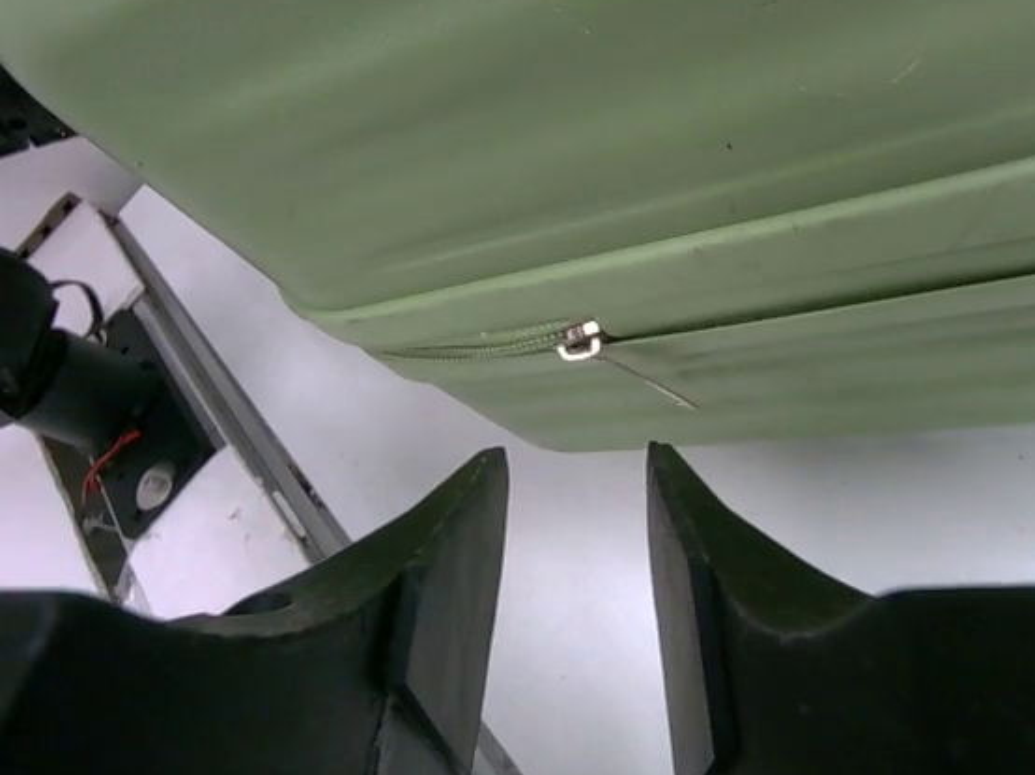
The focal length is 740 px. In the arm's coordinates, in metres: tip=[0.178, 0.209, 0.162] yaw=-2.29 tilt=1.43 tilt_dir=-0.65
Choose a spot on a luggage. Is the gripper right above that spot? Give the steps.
Luggage: at (533, 118)
Where the gripper would land: (762, 607)
Offset right in the picture ≈ 0.019 m (as if seen from straight overhead; perspective puts the point's pixel left of the landing spot)
Offset up in the picture ≈ 0.037 m
Picture right, in the arm's axes = (cos(yaw), sin(yaw)) = (cos(-2.29), sin(-2.29)) = (-0.659, -0.752)
Picture up, in the arm's axes = (-sin(yaw), cos(yaw)) = (0.752, -0.659)
Move = offset right × picture right + offset up × picture up = 0.019 × (-0.659, -0.752) + 0.037 × (0.752, -0.659) = (0.015, -0.039) m
New position = tip + move = (0.178, 0.209) + (0.015, -0.039) = (0.193, 0.170) m
Length of the move = √(0.015² + (-0.039)²) = 0.042 m
Lined up (within 0.02 m)? 0.042 ≥ 0.02, so no
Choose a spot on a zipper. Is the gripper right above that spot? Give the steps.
Zipper: at (583, 342)
Where the gripper would land: (762, 607)
Offset right in the picture ≈ -0.005 m
Offset up in the picture ≈ 0.038 m
Picture right, in the arm's axes = (cos(yaw), sin(yaw)) = (cos(-2.29), sin(-2.29)) = (-0.659, -0.752)
Picture up, in the arm's axes = (-sin(yaw), cos(yaw)) = (0.752, -0.659)
Move = offset right × picture right + offset up × picture up = -0.005 × (-0.659, -0.752) + 0.038 × (0.752, -0.659) = (0.032, -0.021) m
New position = tip + move = (0.178, 0.209) + (0.032, -0.021) = (0.210, 0.188) m
Length of the move = √(0.032² + (-0.021)²) = 0.038 m
Lined up (within 0.02 m)? 0.038 ≥ 0.02, so no
